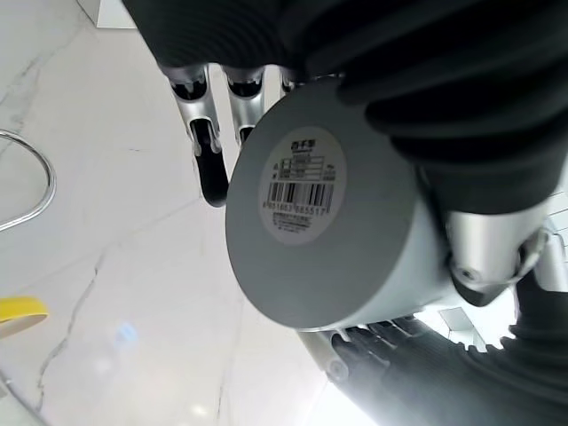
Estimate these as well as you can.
Seen from the camera, the spot at pixel x=286, y=56 lies at a depth of 68 millimeters.
Between the spot at pixel x=201, y=117 and the spot at pixel x=497, y=245, the distance is 116 millimeters.
The spot at pixel x=397, y=211 lies at a distance from the spot at pixel x=376, y=211 of about 6 millimeters.
The distance separating the spot at pixel x=402, y=299 and the spot at pixel x=534, y=286 is roughly 68 millimeters.
Of the spot at pixel x=201, y=117 and the spot at pixel x=397, y=211, the one farther from the camera is the spot at pixel x=201, y=117.
The distance from the camera to the spot at pixel x=497, y=245 comes out to 70 millimeters.
